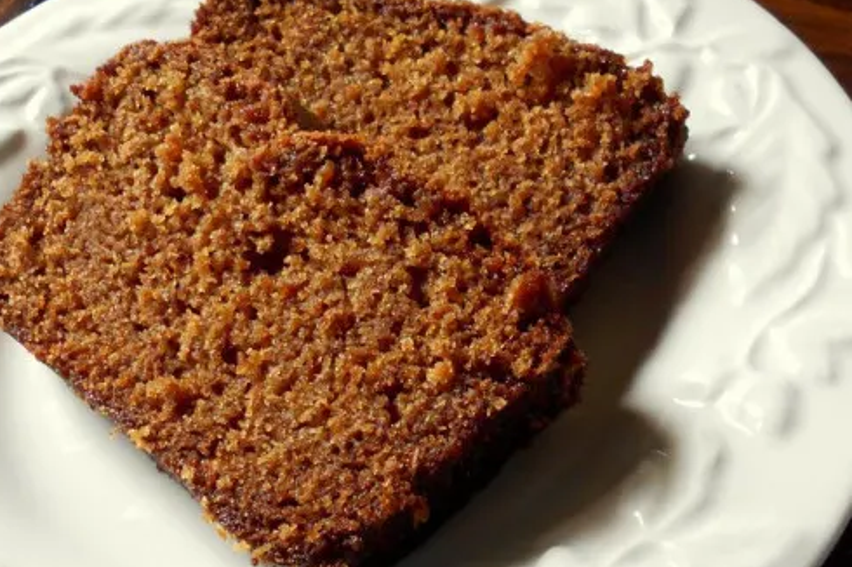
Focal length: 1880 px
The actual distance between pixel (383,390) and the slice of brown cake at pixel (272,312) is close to 0.025m.
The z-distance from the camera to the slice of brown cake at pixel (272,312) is 0.310m.
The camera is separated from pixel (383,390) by 0.299m.
